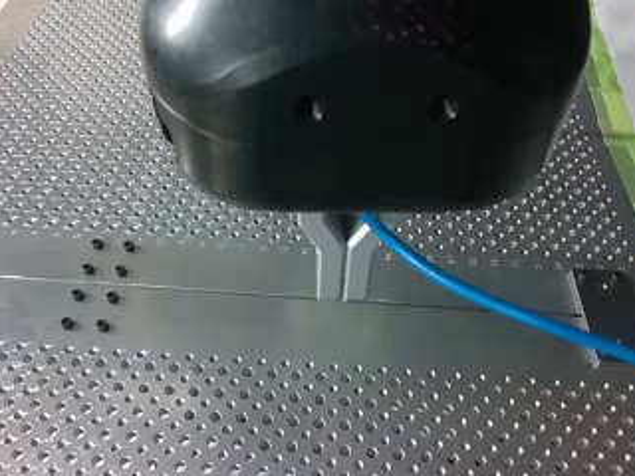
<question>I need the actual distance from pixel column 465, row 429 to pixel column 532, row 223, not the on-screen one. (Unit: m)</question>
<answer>0.245m</answer>
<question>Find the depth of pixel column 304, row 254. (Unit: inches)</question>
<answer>22.6in</answer>
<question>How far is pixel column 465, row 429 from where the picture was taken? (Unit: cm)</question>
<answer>46.3cm</answer>
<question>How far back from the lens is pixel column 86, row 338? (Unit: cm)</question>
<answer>50.1cm</answer>
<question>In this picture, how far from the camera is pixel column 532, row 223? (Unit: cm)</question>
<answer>61.6cm</answer>
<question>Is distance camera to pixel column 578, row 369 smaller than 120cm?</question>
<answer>yes</answer>
